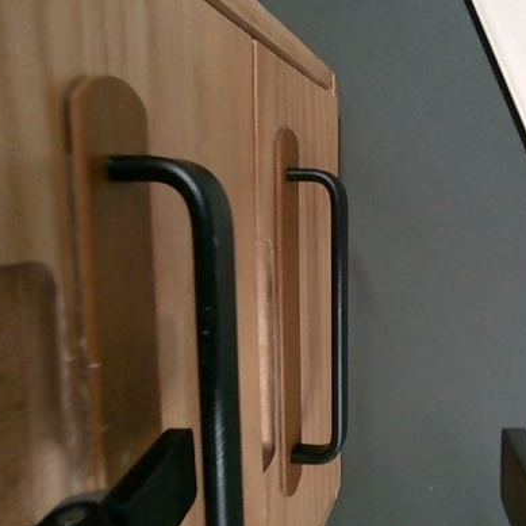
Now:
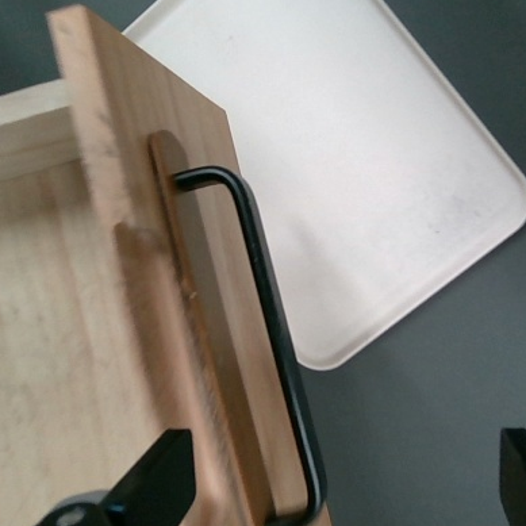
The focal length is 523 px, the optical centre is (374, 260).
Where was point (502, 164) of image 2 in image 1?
out of view
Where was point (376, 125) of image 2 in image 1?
out of view
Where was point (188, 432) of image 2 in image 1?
on the gripper
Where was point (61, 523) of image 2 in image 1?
on the gripper
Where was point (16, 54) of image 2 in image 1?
out of view
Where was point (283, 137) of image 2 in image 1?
out of view
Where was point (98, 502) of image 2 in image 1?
on the gripper
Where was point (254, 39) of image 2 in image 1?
out of view
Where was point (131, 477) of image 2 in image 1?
on the gripper
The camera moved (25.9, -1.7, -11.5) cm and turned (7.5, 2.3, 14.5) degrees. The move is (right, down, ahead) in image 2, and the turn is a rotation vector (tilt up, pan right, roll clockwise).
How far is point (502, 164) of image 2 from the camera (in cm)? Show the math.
Same point in image 1: out of view, so can't triangulate
Estimated depth ~ 47.5 cm
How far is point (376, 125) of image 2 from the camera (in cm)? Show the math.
Same point in image 1: out of view, so can't triangulate
Estimated depth ~ 48.8 cm
